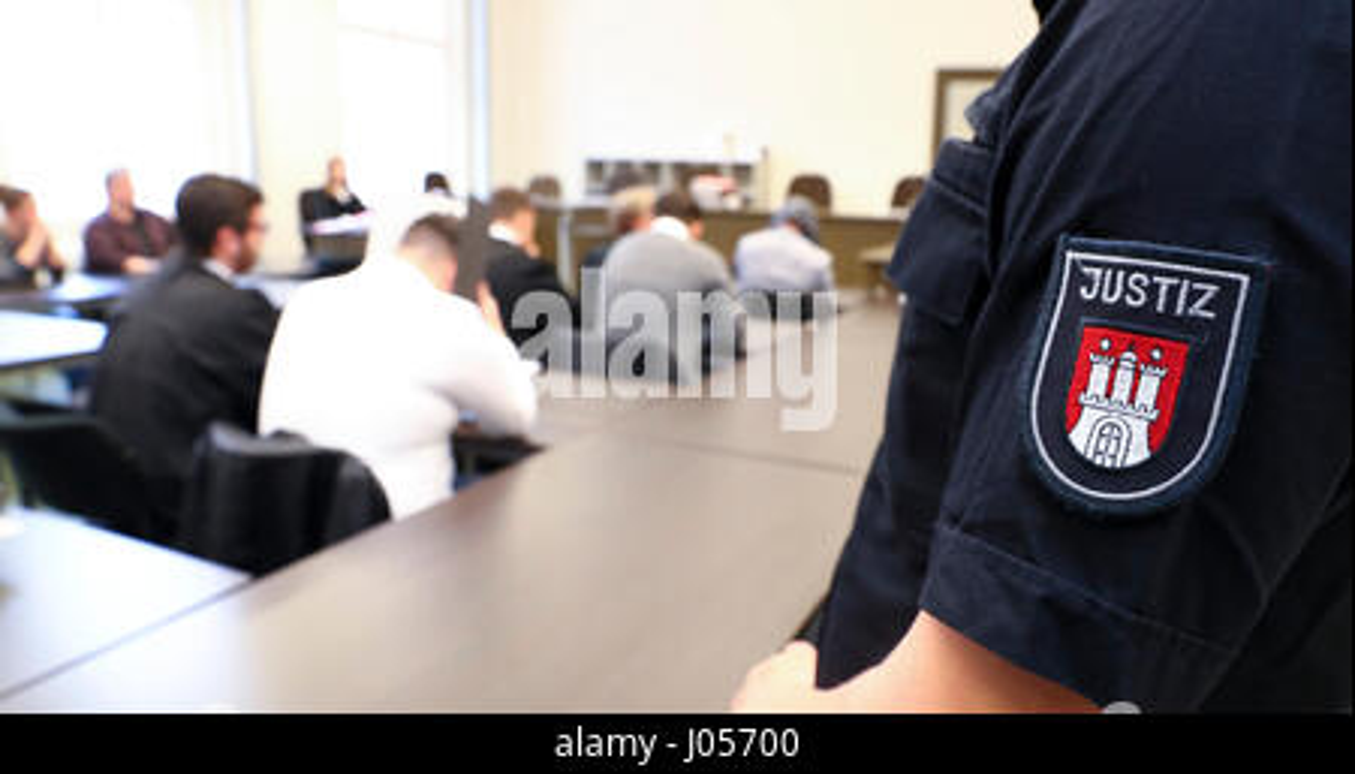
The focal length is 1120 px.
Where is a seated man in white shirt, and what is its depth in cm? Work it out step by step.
Pixel: (395, 365)
Opposite edges: (344, 450), (456, 221)
Size in the image = √((456 - 344)² + (450 - 221)²) = 255 px
Actual size ≈ 55.4 cm
Depth = focal length × actual size / size in the image = 1120 × 55.4 / 255 = 243.3 cm
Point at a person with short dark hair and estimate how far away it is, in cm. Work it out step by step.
Pixel: (191, 335)
Opposite edges: (161, 501), (236, 182)
Size in the image = √((236 - 161)² + (501 - 182)²) = 328 px
Actual size ≈ 89.5 cm
Depth = focal length × actual size / size in the image = 1120 × 89.5 / 328 = 305.6 cm
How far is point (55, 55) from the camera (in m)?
1.720
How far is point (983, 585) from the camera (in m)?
1.885
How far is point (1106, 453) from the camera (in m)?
1.779
